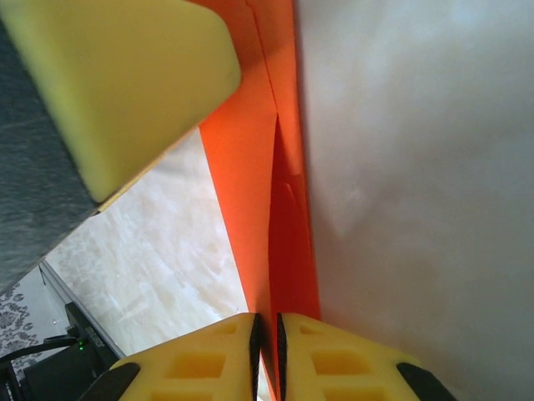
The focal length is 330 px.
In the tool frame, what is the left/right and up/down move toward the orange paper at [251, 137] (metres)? 0.005m to the left, then 0.049m up
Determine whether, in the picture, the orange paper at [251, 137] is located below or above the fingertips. above
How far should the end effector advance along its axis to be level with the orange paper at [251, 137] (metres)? 0.022m
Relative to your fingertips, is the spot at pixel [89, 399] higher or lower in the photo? lower
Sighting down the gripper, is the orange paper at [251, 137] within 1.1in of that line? no
